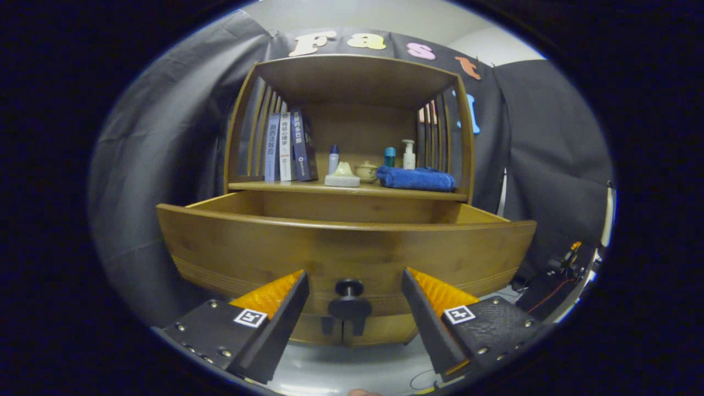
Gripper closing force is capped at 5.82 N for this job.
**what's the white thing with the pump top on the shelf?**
It's a pump dispenser bottle.

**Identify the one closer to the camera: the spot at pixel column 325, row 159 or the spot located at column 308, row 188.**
the spot located at column 308, row 188

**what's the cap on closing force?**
5.82 N

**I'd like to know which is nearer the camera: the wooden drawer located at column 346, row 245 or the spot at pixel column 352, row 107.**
the wooden drawer located at column 346, row 245

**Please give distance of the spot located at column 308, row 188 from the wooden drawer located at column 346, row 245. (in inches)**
8.0 in

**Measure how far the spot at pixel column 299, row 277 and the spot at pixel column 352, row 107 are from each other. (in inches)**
28.4 in

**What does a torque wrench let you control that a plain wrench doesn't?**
How tight the fastener gets

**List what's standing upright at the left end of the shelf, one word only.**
Books

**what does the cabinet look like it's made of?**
Wood, by the look of it

